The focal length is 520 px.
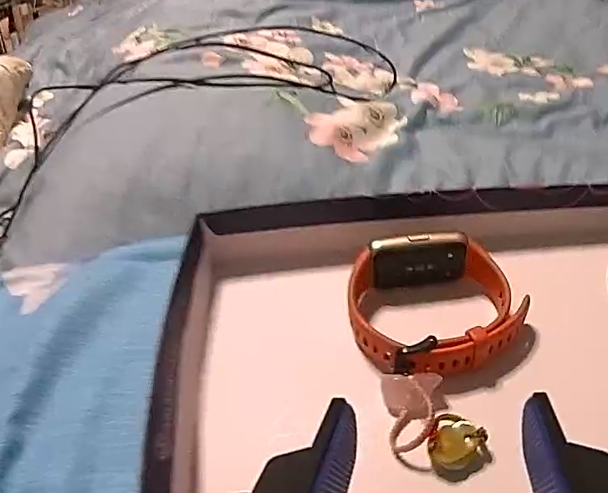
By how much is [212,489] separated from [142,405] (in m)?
0.049

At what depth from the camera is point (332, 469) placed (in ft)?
0.316

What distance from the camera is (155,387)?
0.535ft

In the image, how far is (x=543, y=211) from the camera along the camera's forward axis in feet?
0.756

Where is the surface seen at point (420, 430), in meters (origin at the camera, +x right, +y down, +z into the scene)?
(0.039, 0.065, 0.170)

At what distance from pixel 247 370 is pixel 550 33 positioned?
91.0 cm

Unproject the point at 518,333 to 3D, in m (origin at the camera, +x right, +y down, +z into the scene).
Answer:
(0.086, 0.035, 0.192)

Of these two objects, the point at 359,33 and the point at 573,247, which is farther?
the point at 359,33

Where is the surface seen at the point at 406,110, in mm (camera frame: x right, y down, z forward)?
(115, -160, 581)

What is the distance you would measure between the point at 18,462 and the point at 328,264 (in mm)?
168

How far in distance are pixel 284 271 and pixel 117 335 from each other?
8.5 cm

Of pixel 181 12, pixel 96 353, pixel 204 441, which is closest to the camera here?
pixel 204 441

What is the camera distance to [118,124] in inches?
18.96

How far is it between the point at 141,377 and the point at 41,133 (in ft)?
1.954

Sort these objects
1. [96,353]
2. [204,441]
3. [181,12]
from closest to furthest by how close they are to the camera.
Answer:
[204,441], [96,353], [181,12]

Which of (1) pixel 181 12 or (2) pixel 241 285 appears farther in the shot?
(1) pixel 181 12

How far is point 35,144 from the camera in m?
0.628

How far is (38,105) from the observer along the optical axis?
2.517ft

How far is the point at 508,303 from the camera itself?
0.188 metres

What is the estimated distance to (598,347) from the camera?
0.605 ft

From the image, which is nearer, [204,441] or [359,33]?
[204,441]

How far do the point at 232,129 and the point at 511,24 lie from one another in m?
0.699

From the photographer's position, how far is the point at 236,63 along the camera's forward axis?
0.599 m
